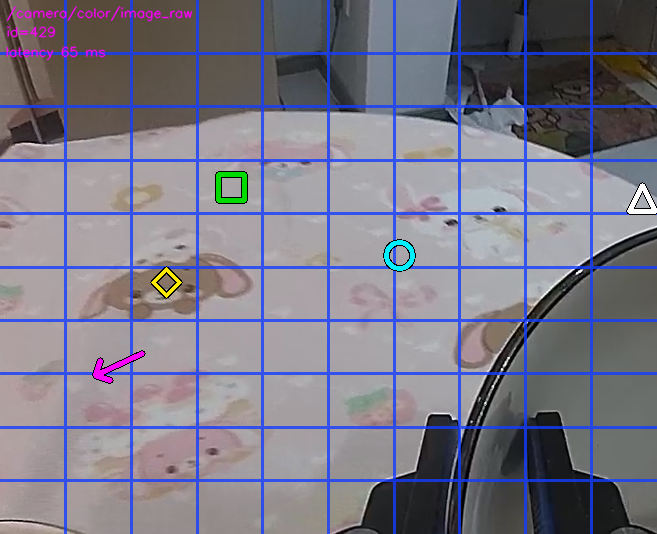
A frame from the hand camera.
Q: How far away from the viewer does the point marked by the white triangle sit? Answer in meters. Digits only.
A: 0.352
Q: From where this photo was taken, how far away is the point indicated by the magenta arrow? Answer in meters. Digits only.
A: 0.283
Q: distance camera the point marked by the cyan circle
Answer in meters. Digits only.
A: 0.330
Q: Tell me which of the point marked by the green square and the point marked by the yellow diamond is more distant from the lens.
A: point marked by the green square
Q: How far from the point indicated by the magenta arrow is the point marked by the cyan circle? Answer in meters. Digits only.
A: 0.183
